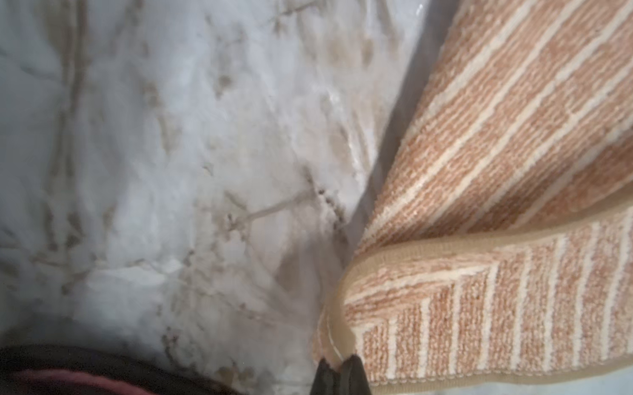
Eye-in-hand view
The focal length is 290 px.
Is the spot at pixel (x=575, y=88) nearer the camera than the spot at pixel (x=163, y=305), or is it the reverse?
spot at pixel (x=575, y=88)
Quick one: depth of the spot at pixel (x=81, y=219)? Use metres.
0.103
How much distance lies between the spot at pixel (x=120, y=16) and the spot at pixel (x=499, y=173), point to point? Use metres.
0.124
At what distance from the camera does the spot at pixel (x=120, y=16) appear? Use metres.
0.086
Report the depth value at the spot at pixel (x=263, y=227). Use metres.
0.102
